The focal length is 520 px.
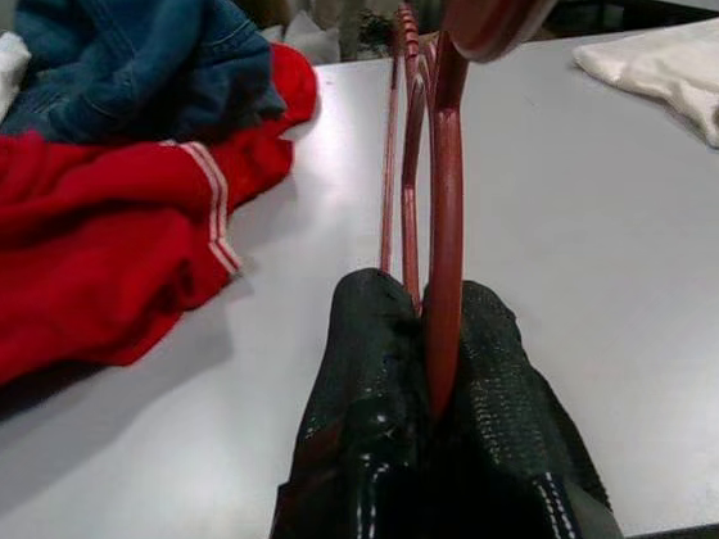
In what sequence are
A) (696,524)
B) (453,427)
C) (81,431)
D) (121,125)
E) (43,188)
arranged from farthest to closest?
(121,125), (43,188), (81,431), (696,524), (453,427)

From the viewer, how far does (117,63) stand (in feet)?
1.134

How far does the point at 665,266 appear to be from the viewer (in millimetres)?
286

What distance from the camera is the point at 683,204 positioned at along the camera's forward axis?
338mm

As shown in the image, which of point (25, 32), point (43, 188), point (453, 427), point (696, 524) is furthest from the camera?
point (25, 32)

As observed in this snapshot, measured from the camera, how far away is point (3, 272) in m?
0.237

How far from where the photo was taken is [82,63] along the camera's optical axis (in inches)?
14.53

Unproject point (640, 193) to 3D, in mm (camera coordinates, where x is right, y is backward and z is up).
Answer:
(197, -356, 54)

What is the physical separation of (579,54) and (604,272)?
1.405 feet

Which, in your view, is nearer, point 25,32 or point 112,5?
point 112,5

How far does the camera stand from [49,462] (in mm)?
219

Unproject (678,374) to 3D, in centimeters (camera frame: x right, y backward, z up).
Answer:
(14.1, -22.5, -4.6)

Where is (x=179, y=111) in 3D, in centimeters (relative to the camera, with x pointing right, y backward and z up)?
(-12.9, -37.4, 11.4)

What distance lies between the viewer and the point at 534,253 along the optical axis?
309mm

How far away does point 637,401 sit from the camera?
0.709ft

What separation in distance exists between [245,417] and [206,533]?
0.049 metres

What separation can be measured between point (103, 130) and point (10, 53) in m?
0.133

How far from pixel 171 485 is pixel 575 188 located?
316 millimetres

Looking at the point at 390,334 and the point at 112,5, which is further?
the point at 112,5

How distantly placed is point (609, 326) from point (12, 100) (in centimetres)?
41.9

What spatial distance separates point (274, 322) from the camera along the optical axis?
27.8 cm

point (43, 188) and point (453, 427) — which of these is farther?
point (43, 188)

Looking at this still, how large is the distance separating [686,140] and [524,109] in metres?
0.152
